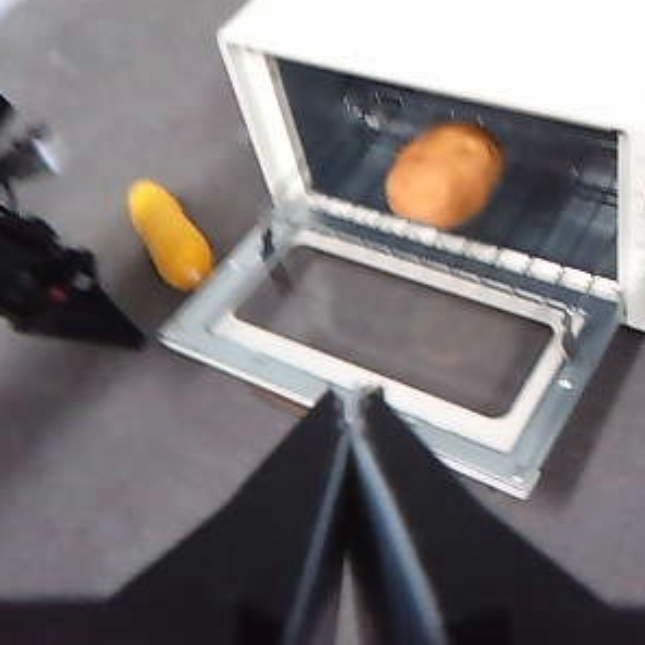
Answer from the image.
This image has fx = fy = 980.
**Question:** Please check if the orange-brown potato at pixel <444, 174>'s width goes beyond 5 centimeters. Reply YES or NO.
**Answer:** YES.

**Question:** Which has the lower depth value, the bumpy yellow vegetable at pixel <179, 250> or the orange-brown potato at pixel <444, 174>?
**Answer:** The orange-brown potato.

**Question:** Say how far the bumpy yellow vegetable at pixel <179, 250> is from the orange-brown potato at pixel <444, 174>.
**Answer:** 244 millimeters.

